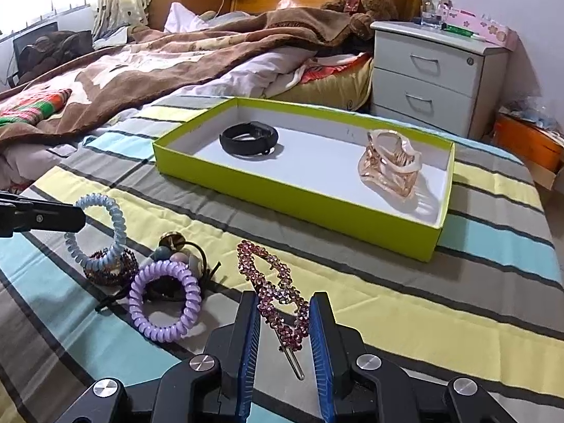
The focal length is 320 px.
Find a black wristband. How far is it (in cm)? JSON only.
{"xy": [262, 135], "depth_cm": 34.7}
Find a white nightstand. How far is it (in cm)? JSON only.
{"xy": [439, 79], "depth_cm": 82.9}
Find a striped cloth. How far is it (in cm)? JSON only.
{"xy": [422, 310], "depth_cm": 18.4}
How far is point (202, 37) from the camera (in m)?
1.274
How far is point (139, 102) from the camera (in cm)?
66.6
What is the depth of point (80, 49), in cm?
183.5
